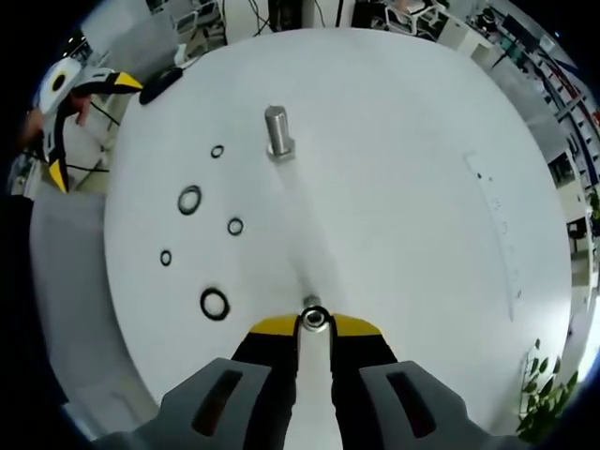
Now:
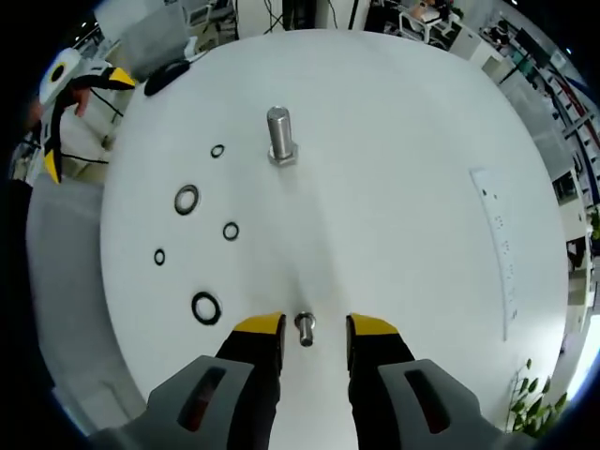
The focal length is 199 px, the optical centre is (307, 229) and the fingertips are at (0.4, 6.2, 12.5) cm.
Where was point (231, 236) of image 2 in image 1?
[236, 231]
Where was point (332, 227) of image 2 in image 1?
[332, 218]
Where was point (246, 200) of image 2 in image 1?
[247, 196]
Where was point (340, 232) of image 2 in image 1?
[340, 222]
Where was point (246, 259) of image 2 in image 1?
[250, 253]
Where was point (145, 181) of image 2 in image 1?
[148, 185]
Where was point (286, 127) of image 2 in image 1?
[283, 123]
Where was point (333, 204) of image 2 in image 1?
[332, 196]
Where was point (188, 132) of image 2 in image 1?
[188, 135]
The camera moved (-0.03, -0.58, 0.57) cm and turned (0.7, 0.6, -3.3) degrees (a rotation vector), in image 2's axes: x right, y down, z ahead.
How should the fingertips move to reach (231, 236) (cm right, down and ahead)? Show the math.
Match in image 1: (236, 231)
Lens distortion: small
Without the rotation = (236, 231) rotated by (-0.7, -0.6, 3.3) degrees = (234, 229)
Shift in y = 229 - 236 = -7 px, too small to triangulate
Depth ≈ 18.5 cm
Right of the camera ≈ -7.4 cm
Down from the camera ≈ 0.7 cm
Offset = (right, down, depth) - fingertips = (-7.4, 0.7, 18.5) - (0.4, 6.2, 12.5) = (-7.8, -5.5, 6.0) cm
Between the fingers? no
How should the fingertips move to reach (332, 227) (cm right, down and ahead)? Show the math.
Match in image 1: (332, 218)
Lens distortion: small
Without the rotation = (332, 218) rotated by (-0.7, -0.6, 3.3) degrees = (330, 222)
Shift in y = 222 - 227 = -5 px, too small to triangulate
Depth ≈ 19.0 cm
Right of the camera = (x - centre x) × depth / focal length = (332 - 307) × 19.0 / 199 = 2.4 cm
Down from the camera = (y - centre y) × depth / focal length = (227 - 229) × 19.0 / 199 = -0.2 cm
Offset = (right, down, depth) - fingertips = (2.4, -0.2, 19.0) - (0.4, 6.2, 12.5) = (2.0, -6.4, 6.5) cm
Between the fingers? no
